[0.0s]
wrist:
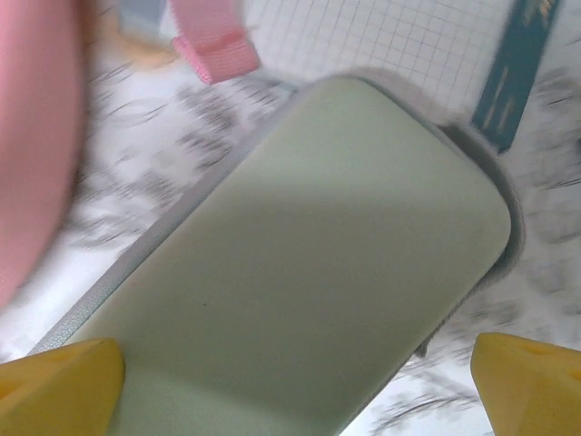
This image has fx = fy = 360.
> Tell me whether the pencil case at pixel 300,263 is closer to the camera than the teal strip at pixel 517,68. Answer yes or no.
yes
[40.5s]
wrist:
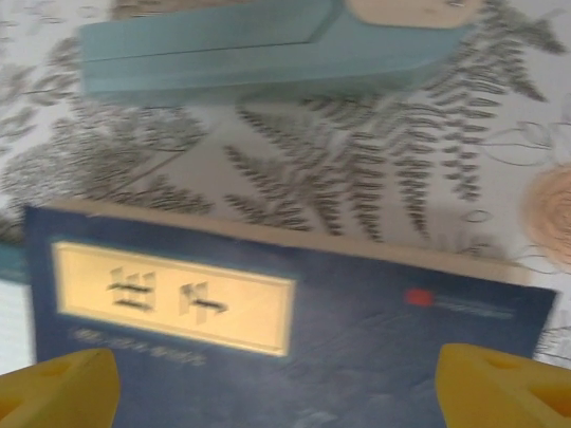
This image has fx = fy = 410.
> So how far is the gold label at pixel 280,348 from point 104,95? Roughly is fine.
0.12 metres
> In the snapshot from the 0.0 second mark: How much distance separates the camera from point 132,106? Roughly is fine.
0.13 metres
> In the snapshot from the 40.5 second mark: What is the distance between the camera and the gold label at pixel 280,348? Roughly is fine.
0.15 metres
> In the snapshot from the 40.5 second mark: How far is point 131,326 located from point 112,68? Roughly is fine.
0.10 metres
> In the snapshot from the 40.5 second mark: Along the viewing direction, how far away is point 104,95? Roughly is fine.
0.16 metres
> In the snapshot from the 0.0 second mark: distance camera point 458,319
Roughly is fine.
0.13 metres
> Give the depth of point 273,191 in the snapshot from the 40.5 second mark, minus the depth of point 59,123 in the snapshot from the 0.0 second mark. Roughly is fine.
0.04 metres
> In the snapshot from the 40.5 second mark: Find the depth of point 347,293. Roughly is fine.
0.14 metres
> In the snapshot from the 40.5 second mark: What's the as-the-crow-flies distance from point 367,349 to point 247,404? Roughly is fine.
0.05 metres
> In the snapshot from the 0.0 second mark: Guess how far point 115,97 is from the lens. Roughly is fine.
0.13 metres
